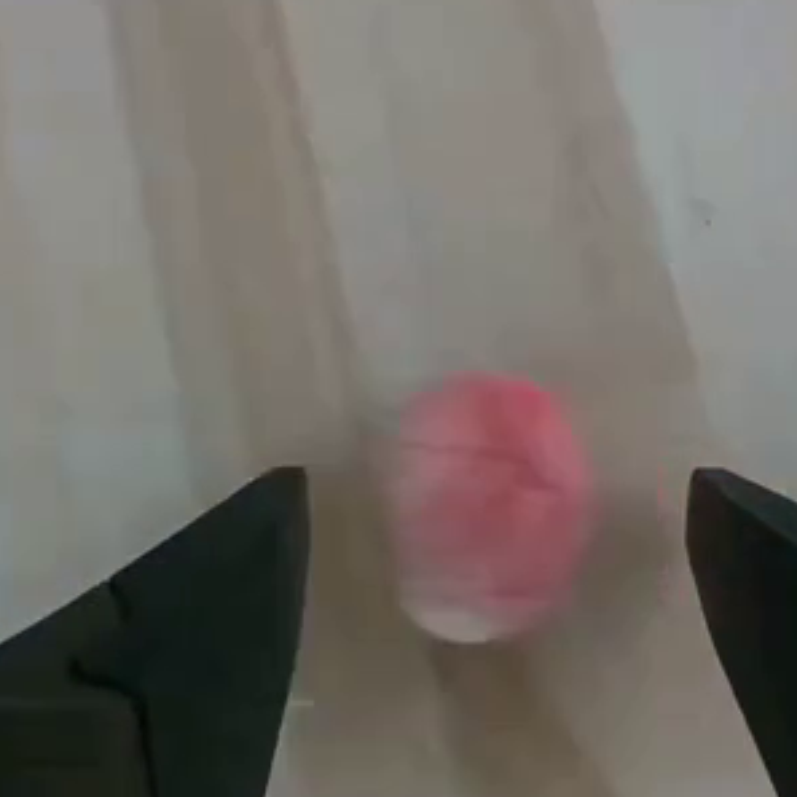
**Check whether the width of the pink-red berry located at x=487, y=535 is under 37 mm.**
Yes

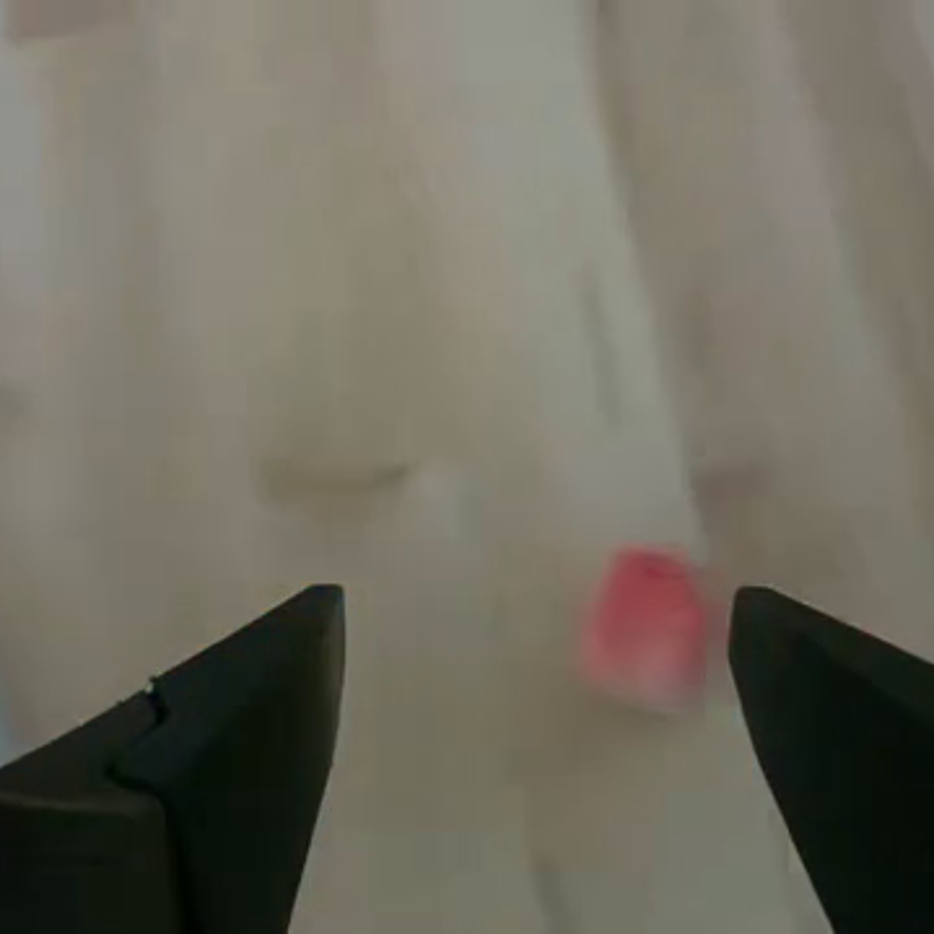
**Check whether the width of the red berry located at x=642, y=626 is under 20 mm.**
No

